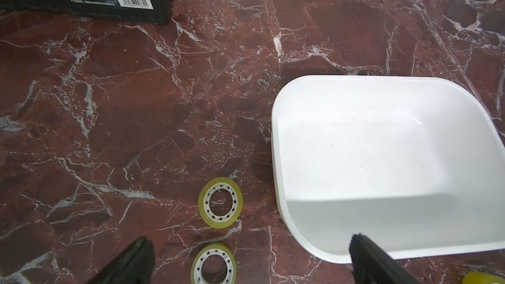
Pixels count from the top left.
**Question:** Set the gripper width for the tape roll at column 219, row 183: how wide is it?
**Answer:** about 1.8 inches

